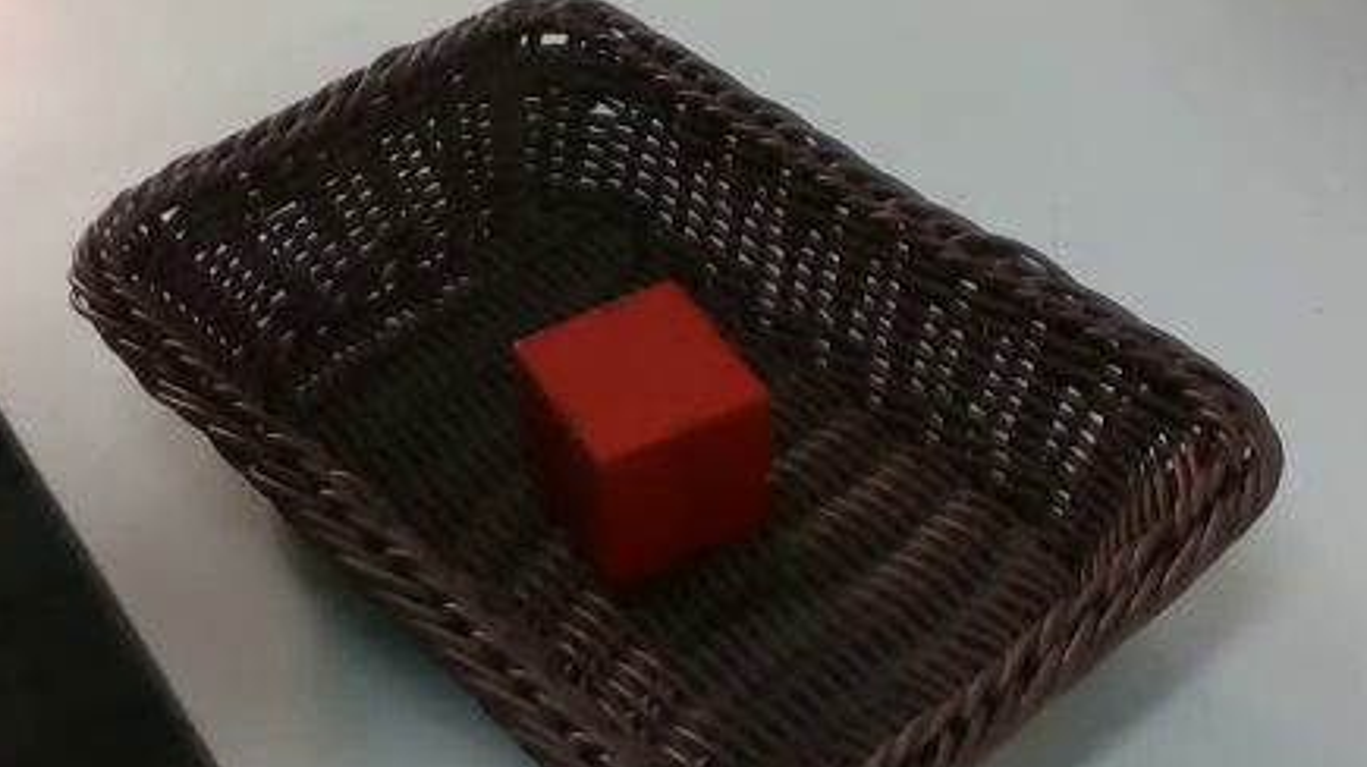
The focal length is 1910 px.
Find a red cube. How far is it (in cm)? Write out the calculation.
Location: (652, 416)
Endpoints: (597, 310), (700, 550)
Span in the image = sqrt((700 - 597)^2 + (550 - 310)^2) = 261 px
Physical span ≈ 6.8 cm
Depth = focal length * physical span / span in the image = 1910 * 6.8 / 261 = 49.8 cm
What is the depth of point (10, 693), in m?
1.492
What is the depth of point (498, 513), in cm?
52.7
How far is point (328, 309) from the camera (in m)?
0.581
